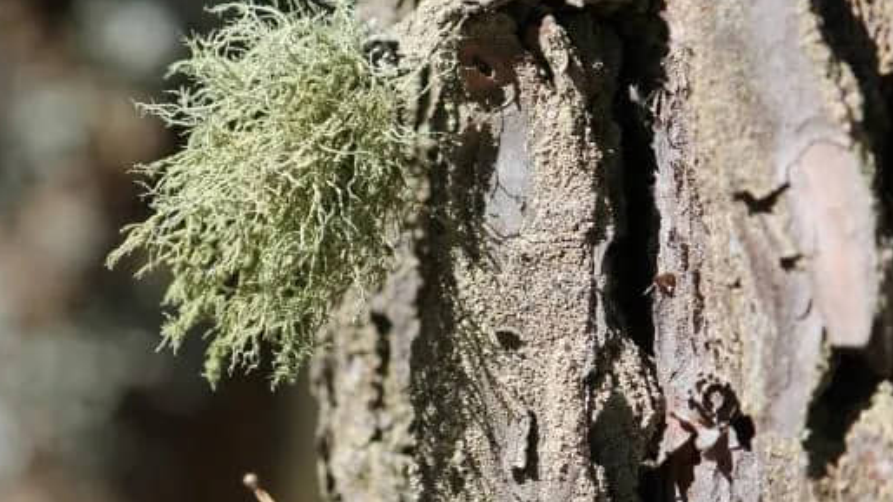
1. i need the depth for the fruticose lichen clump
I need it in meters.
0.285
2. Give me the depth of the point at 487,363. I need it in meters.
0.296
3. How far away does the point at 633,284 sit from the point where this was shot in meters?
0.287
